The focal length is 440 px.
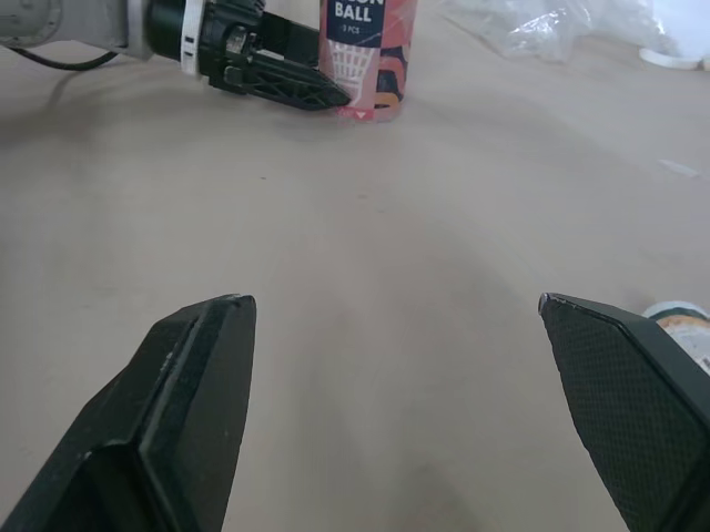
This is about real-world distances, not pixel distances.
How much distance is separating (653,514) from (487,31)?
1.678 feet

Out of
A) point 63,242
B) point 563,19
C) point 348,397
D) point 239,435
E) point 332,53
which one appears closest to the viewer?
point 239,435

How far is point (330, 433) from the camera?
0.132 m

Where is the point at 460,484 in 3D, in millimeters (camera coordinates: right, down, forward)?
(29, 61, 121)

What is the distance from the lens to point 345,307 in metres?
0.174

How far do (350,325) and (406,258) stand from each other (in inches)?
1.93

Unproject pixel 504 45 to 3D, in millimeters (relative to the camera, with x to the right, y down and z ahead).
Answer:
(154, -231, 450)

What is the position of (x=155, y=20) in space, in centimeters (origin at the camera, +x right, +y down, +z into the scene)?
(-12.6, -15.4, 26.8)

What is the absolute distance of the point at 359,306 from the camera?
17.6 cm

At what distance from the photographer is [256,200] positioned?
0.224 m

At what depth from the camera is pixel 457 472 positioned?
12.4cm

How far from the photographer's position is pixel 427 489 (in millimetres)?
122

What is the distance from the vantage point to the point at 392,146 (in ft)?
0.908

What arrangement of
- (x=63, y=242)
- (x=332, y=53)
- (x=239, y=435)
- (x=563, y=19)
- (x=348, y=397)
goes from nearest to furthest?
(x=239, y=435), (x=348, y=397), (x=63, y=242), (x=332, y=53), (x=563, y=19)

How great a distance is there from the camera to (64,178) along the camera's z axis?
0.223 m

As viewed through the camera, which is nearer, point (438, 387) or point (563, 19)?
point (438, 387)

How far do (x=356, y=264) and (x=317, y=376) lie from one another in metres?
0.062

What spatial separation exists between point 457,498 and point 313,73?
0.254 meters

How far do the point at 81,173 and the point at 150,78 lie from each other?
12.9cm

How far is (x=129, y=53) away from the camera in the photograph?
0.929 ft

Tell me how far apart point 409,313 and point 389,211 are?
0.070 meters

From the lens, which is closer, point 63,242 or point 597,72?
point 63,242

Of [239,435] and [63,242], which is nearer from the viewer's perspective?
[239,435]
